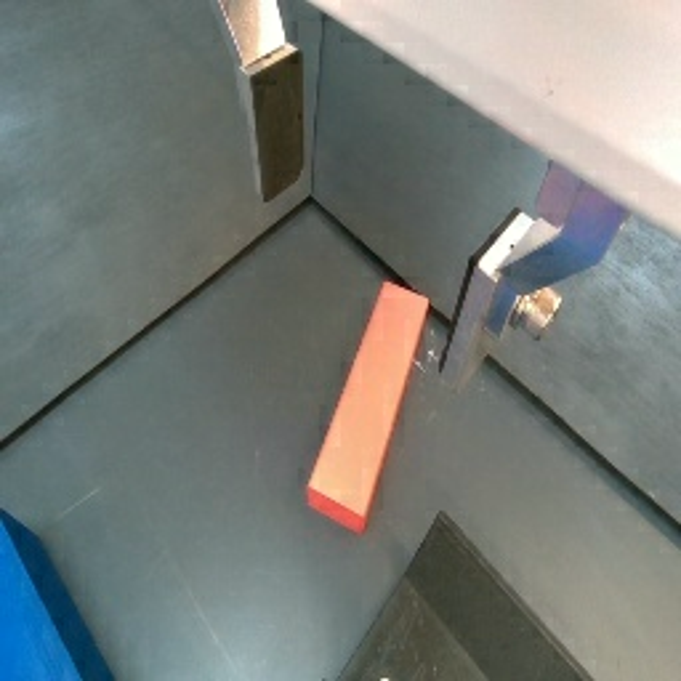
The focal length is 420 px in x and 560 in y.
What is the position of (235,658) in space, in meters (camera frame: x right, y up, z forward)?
(-0.057, -0.140, 0.244)

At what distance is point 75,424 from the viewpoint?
1.031 ft

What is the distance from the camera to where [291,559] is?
27.1cm

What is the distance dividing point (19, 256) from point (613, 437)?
0.438 meters

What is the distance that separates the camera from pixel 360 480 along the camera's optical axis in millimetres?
270

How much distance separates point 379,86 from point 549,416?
0.265 m

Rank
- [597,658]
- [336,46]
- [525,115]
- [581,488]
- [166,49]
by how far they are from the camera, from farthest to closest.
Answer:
[336,46]
[166,49]
[581,488]
[597,658]
[525,115]

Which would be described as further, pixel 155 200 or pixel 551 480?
pixel 155 200

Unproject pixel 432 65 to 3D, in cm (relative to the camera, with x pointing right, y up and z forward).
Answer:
(1.8, 3.7, 7.4)

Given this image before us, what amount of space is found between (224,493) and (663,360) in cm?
30.8

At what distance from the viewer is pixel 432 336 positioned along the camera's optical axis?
35.7cm

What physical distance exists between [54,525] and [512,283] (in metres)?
0.309

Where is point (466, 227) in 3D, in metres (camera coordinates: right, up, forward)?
(0.112, 0.073, 0.347)

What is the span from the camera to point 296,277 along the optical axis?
0.387 meters

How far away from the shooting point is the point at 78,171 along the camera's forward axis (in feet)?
1.042

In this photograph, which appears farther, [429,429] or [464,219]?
[464,219]

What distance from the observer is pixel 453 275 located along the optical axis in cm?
35.2

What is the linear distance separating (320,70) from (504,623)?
39.6cm

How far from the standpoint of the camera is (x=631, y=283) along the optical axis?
29.0 cm

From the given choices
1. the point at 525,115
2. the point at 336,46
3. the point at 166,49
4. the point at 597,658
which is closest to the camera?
the point at 525,115

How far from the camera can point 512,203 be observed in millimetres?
330

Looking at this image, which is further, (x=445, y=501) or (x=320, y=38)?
(x=320, y=38)

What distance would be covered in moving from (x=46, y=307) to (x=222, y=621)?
217mm
